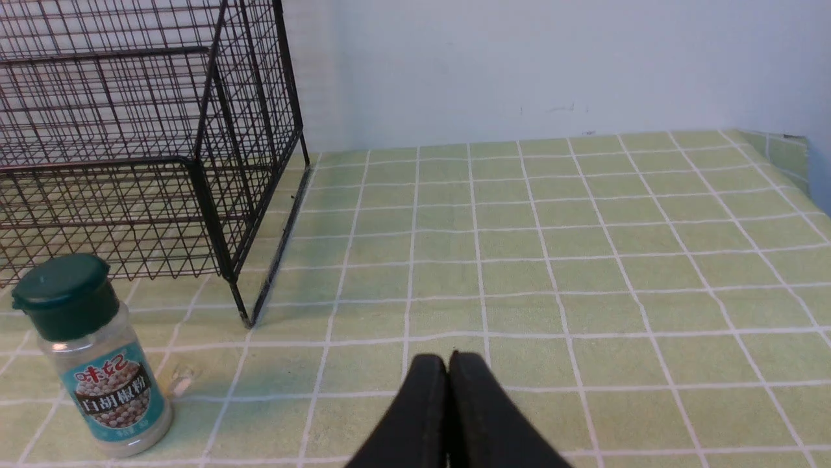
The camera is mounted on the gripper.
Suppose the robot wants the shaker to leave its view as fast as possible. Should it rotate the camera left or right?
right
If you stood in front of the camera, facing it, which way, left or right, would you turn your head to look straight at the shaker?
right
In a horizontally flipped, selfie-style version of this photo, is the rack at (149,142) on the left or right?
right
